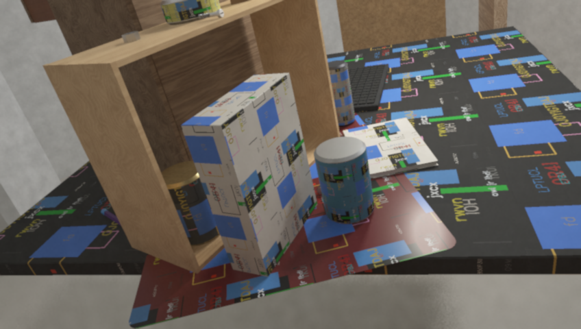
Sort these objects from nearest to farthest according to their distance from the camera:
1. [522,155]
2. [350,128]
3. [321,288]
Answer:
[522,155] → [350,128] → [321,288]

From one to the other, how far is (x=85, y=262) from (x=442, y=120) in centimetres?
69.6

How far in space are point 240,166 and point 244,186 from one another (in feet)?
0.079

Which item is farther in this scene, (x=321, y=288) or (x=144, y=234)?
(x=321, y=288)

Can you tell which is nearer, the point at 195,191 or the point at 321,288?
the point at 195,191

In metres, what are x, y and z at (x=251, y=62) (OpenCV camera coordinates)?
(-0.081, -0.210, 0.869)

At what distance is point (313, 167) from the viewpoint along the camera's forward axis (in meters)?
0.785

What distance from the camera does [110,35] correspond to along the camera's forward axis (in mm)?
719

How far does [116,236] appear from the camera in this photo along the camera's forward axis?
2.363 feet

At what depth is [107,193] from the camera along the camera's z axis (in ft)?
2.059

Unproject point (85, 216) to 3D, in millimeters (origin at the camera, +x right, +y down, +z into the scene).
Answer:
(-392, 99, 806)

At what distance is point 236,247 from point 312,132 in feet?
1.323

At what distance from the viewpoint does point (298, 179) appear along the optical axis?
0.613 m

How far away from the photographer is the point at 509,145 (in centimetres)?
71.1

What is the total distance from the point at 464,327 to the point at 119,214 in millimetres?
1241

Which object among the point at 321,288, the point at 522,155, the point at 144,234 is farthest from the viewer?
the point at 321,288

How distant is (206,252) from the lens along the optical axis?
615 mm

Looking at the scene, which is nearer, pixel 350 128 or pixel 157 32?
pixel 157 32

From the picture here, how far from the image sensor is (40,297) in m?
2.035

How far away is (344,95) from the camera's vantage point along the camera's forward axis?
0.881 m

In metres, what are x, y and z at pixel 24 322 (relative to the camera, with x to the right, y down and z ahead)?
(-1.203, 0.713, 1.904)

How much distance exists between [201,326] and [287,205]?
127.0 cm

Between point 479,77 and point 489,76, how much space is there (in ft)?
0.068
